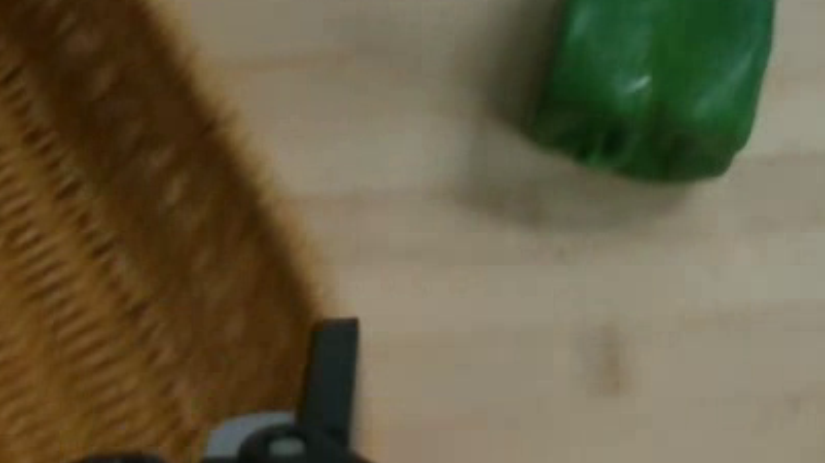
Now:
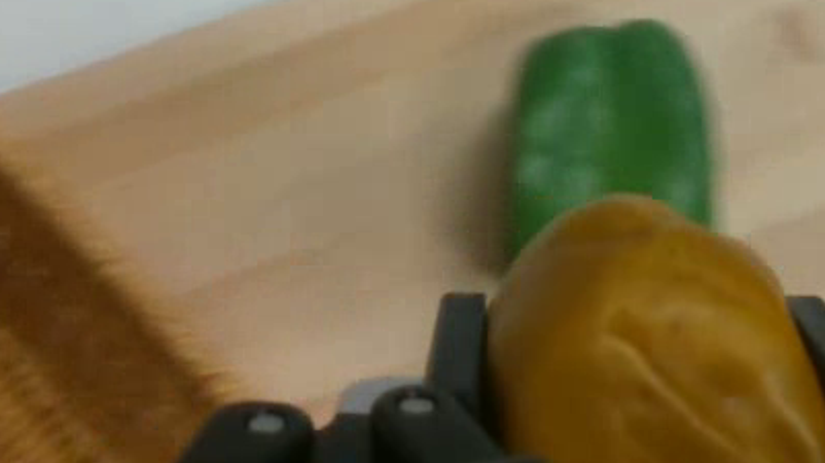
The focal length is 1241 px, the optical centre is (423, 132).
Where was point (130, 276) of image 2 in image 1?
[158, 4]
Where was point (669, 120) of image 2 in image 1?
out of view
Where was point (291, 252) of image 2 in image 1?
[309, 54]
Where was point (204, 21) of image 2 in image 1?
out of view
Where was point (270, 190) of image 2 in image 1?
out of view
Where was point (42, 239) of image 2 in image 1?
out of view
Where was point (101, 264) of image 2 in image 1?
out of view
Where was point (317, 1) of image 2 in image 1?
out of view
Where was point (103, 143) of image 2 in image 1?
out of view
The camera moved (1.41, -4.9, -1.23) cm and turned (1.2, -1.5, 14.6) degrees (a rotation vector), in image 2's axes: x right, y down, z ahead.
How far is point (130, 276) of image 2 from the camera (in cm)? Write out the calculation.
Same point in image 1: (158, 4)
Lens distortion: small
Without the rotation = (158, 4) rotated by (-1.2, 1.5, -14.6) degrees = (172, 97)
Parallax in y = 97 - 276 = -179 px
Pixels from centre = 97 - 132 = -35 px
Depth = (focal length * move down - pixels from centre * move ahead) / parallax = (1241 * (-4.9) - (-35) * (-1.23)) / (-179) = (-6080.9 - 43.05) / (-179) = -6123.95 / (-179) = 34.2 cm
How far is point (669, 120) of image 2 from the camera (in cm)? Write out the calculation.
Same point in image 1: out of view, so can't triangulate
Depth by eye: about 36.5 cm
